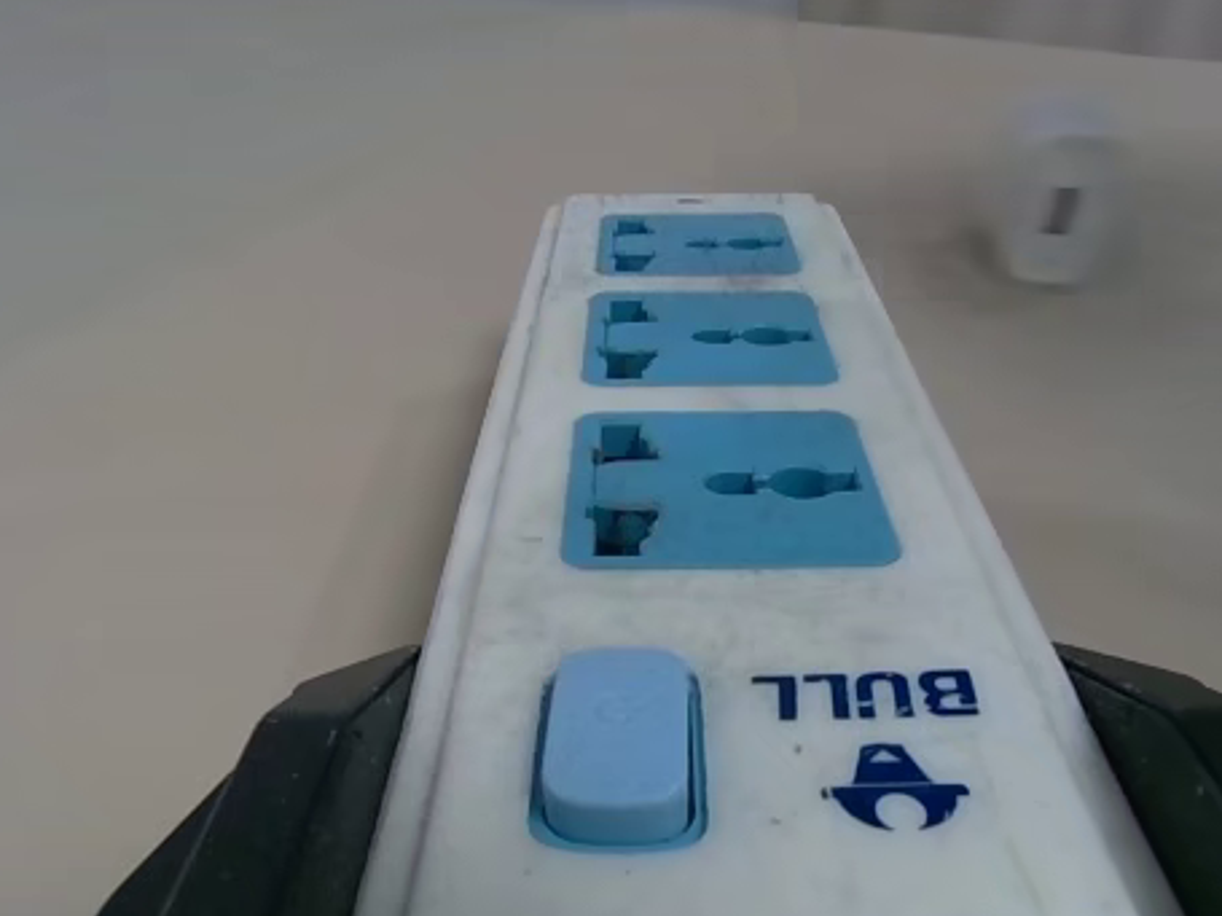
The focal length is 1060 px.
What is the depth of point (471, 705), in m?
0.09
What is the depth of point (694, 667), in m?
0.09
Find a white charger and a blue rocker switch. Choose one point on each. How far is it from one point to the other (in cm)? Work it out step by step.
White charger: at (1056, 197), depth ≈ 25.7 cm
Blue rocker switch: at (621, 748), depth ≈ 7.7 cm
Offset across the image ≈ 15.3 cm
Depth offset = 25.7 - 7.7 = 18.0 cm
Straight-line distance = sqrt(offset across the image^2 + depth offset^2) = sqrt(15.3^2 + 18.0^2) = 23.6 cm
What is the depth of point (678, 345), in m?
0.15
